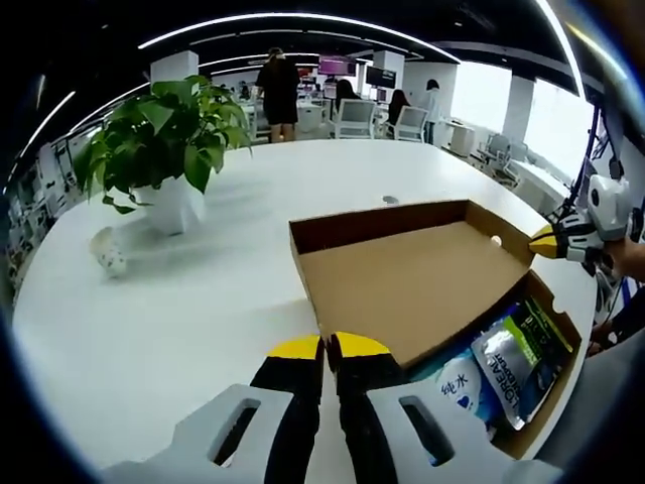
How far from the camera would you say the surface at [293, 343] is (metres)?
0.097 m

How far does the surface at [406, 267] lie from the point of view of this shot (metres)?
0.212 m

Looking from the camera, how much further away is the surface at [242, 126] than the surface at [186, 189] (metres)?
0.057 m

What margin of depth does the surface at [459, 107] have over the surface at [405, 319] (metres)?
3.766 m

